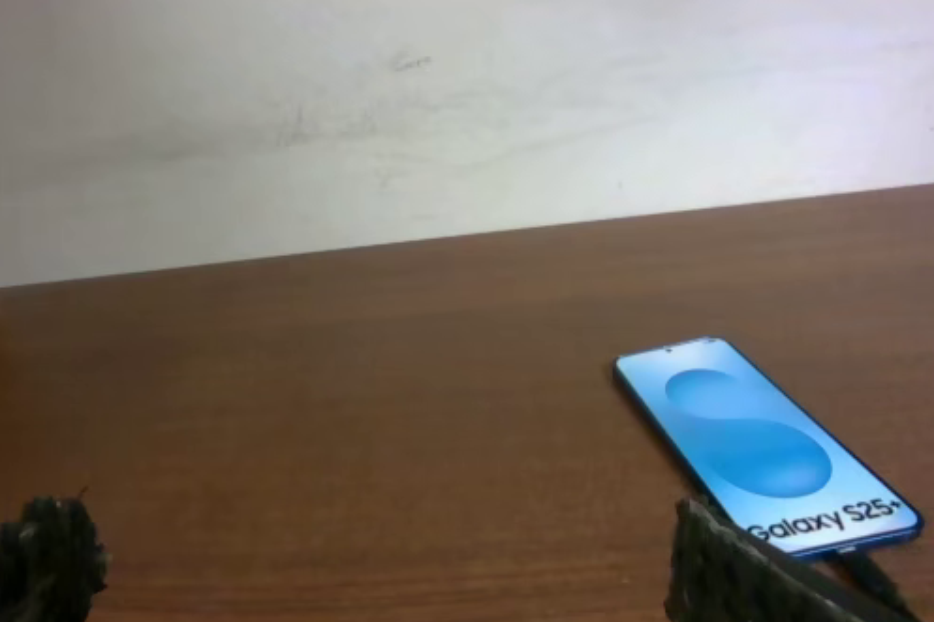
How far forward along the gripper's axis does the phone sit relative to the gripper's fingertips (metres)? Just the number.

0.150

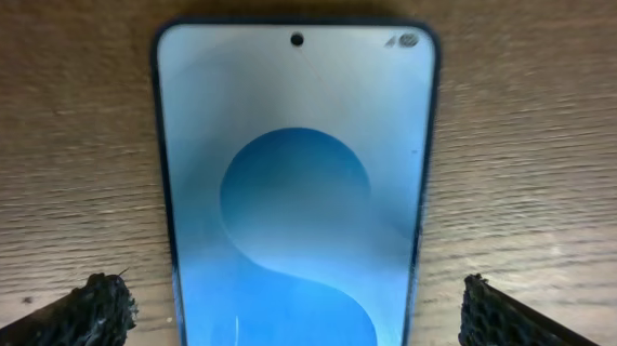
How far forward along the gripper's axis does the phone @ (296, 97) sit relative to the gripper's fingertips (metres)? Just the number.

0.026

